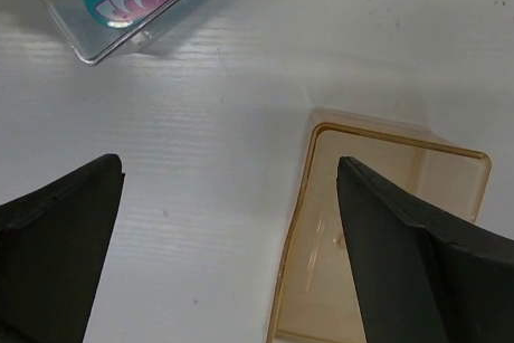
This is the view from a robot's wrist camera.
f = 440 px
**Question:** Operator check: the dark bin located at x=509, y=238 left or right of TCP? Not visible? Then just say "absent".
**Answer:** absent

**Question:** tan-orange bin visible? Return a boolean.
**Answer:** True

